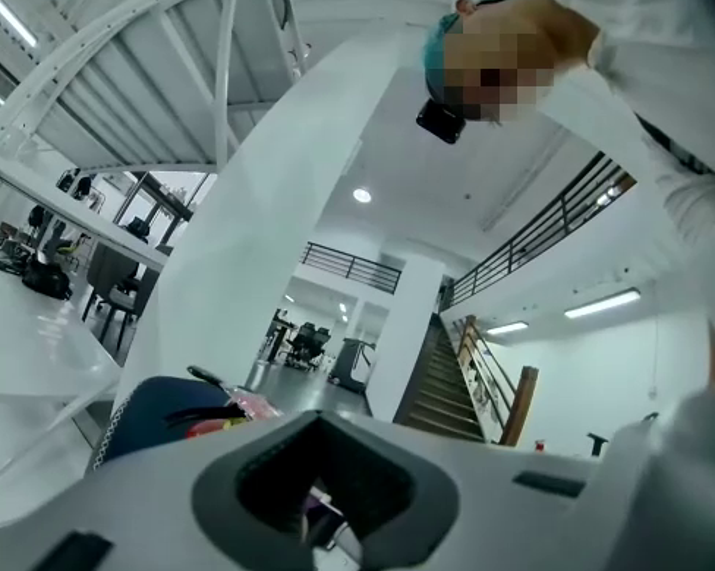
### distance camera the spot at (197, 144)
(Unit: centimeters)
57.3 centimeters

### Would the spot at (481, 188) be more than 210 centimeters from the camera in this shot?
Yes

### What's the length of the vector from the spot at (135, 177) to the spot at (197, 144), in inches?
203.1 inches

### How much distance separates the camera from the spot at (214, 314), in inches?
14.4 inches

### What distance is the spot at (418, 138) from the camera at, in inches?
159.1 inches

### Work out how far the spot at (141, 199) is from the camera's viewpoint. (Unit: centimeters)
318.2 centimeters

